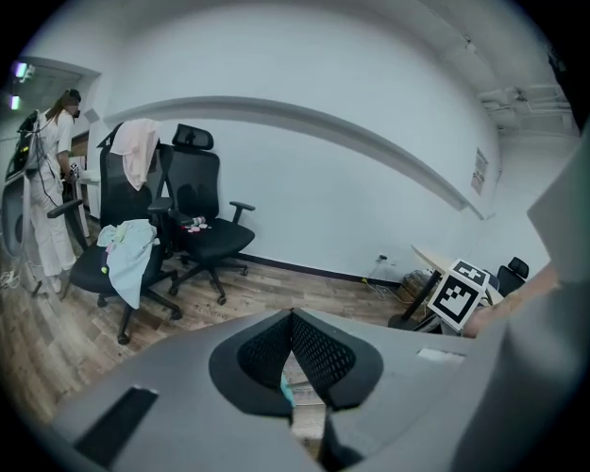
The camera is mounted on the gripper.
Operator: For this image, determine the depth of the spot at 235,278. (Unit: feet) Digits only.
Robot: 3.9
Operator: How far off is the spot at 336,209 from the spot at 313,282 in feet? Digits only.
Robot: 2.6
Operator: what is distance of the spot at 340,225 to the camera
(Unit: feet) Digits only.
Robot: 4.5
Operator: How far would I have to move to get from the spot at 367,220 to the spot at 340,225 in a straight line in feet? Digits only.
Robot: 1.0
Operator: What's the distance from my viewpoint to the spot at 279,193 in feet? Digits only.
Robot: 4.1
